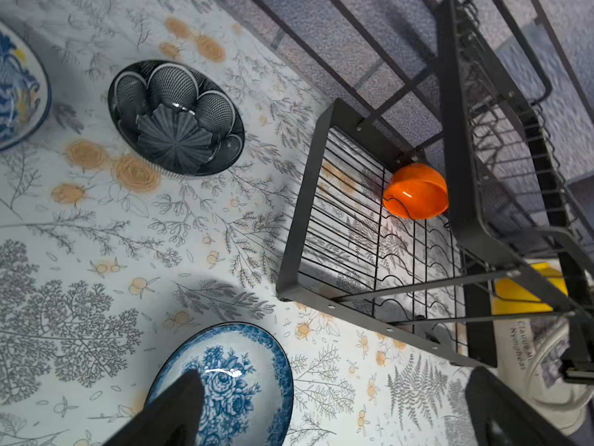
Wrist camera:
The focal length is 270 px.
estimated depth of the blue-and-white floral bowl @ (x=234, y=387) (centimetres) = 26.7
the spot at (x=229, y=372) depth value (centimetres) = 26.9
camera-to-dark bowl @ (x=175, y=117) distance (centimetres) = 31.1
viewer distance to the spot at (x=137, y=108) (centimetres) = 28.3
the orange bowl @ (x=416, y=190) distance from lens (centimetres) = 45.1
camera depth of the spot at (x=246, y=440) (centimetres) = 24.5
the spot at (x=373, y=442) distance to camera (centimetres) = 33.5
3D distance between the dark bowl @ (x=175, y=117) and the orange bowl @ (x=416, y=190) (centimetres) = 36.8
